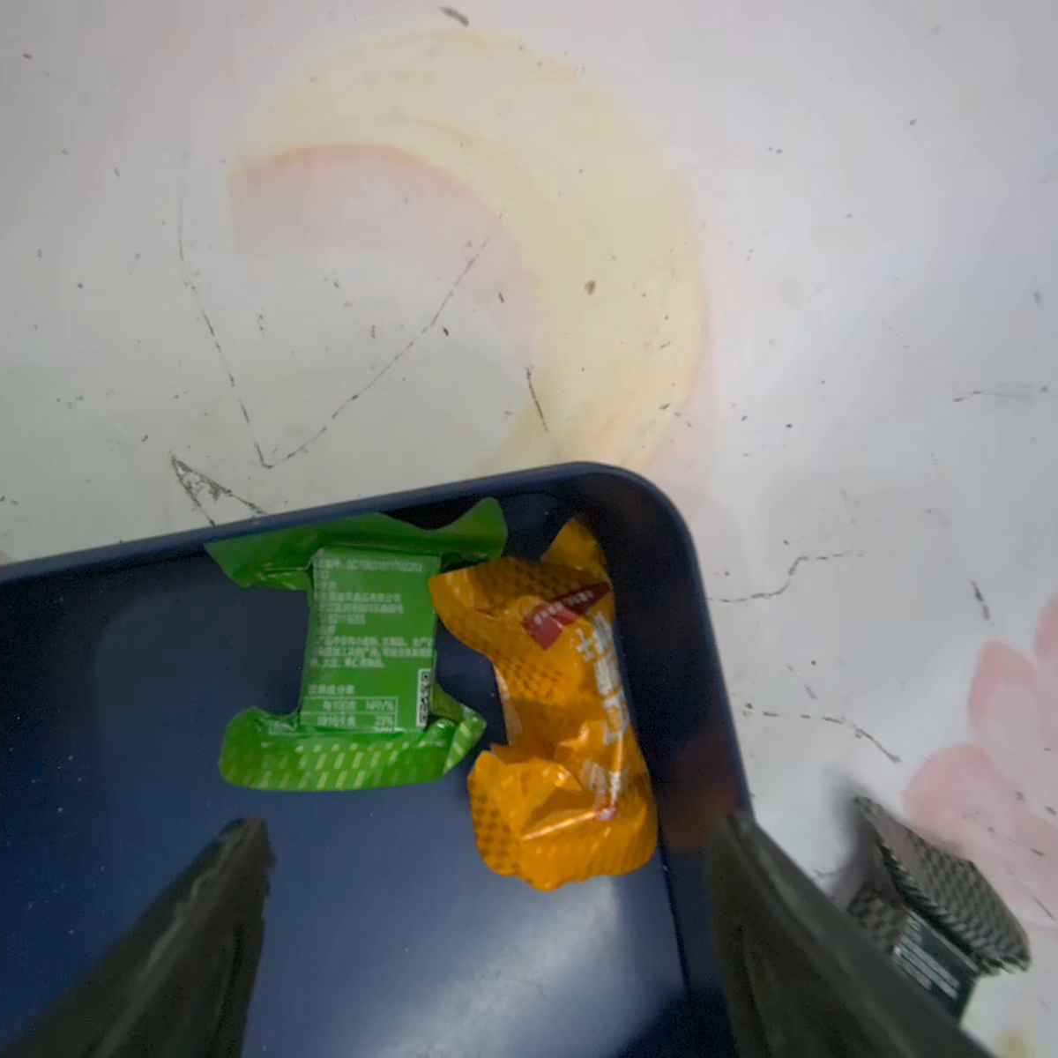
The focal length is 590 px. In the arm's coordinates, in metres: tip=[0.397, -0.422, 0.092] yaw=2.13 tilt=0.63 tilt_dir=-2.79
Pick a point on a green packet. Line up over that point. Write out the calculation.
Green packet: at (363, 659)
Going straight down, the gripper lands at: (457, 760)
Gap right in the image ≈ -0.024 m
Gap up in the image ≈ 0.024 m
Image right, in the arm's axes = (cos(yaw), sin(yaw)) = (cos(2.13), sin(2.13)) = (-0.531, 0.848)
Image up, in the arm's axes = (-sin(yaw), cos(yaw)) = (-0.848, -0.531)
Move = gap right × image right + gap up × image up = -0.024 × (-0.531, 0.848) + 0.024 × (-0.848, -0.531) = (-0.008, -0.033) m
Target = tip + move = (0.397, -0.422) + (-0.008, -0.033) = (0.389, -0.455) m
Length of the move = √((-0.008)² + (-0.033)²) = 0.034 m
Lined up to begin with (within 0.02 m)? 0.034 ≥ 0.02, so no
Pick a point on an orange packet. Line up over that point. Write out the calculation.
Orange packet: at (561, 725)
Going straight down, the gripper lands at: (457, 760)
Gap right in the image ≈ 0.026 m
Gap up in the image ≈ 0.008 m
Image right, in the arm's axes = (cos(yaw), sin(yaw)) = (cos(2.13), sin(2.13)) = (-0.531, 0.848)
Image up, in the arm's axes = (-sin(yaw), cos(yaw)) = (-0.848, -0.531)
Move = gap right × image right + gap up × image up = 0.026 × (-0.531, 0.848) + 0.008 × (-0.848, -0.531) = (-0.021, 0.018) m
Target = tip + move = (0.397, -0.422) + (-0.021, 0.018) = (0.376, -0.404) m
Length of the move = √((-0.021)² + 0.018²) = 0.028 m
Lined up to begin with (within 0.02 m)? 0.028 ≥ 0.02, so no
